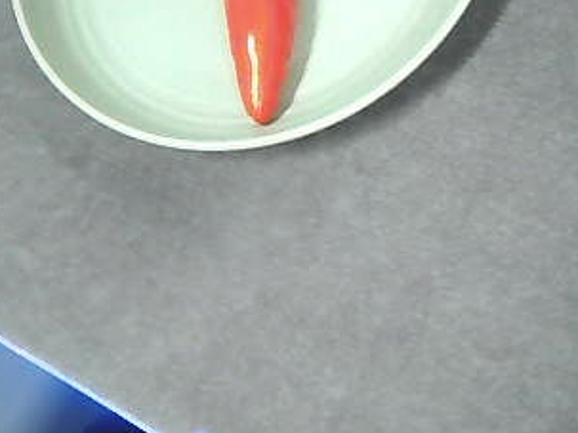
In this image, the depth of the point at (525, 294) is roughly 0.309 m.
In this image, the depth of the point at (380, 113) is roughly 0.343 m.
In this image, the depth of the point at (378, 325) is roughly 0.316 m.
